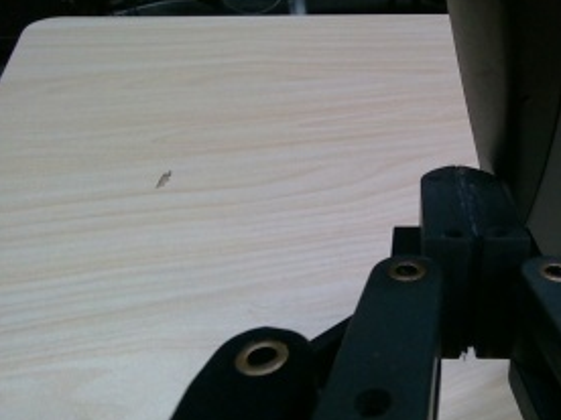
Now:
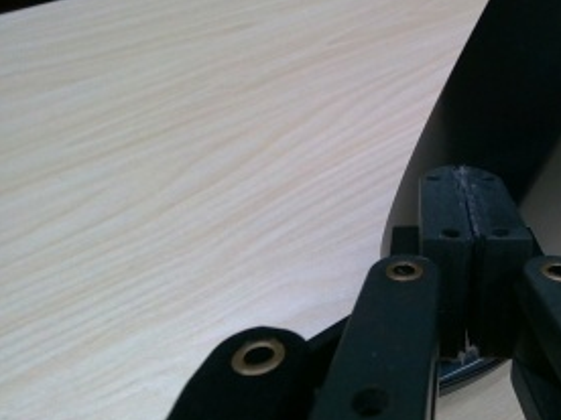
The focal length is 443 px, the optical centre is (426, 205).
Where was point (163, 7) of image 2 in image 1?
[375, 40]
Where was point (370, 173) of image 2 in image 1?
hidden
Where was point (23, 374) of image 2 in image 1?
[266, 283]
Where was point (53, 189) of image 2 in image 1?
[290, 156]
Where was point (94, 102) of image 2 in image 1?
[321, 99]
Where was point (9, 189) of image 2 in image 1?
[259, 147]
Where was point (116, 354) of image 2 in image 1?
[330, 290]
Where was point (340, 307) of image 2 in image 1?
hidden
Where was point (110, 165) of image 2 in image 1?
[331, 150]
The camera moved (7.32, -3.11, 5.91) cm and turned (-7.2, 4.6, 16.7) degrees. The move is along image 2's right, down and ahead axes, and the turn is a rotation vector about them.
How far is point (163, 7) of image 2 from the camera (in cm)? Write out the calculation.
In image 1: (375, 40)
Lens distortion: small
Corrected for the turn = (375, 40) rotated by (7.2, -4.6, -16.7) degrees = (278, 0)
Parallax in x = 278 - 163 = 115 px
Pixels from centre = 278 - 426 = -148 px
Depth = (focal length * move right - pixels from centre * move ahead) / parallax = (443 * 7.32 - (-148) * 5.91) / 115 = (3242.76 - (-874.68)) / 115 = 4117.44 / 115 = 35.8 cm
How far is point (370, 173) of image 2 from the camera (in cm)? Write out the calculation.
In image 1: hidden, so can't triangulate
Depth by eye: about 25.5 cm
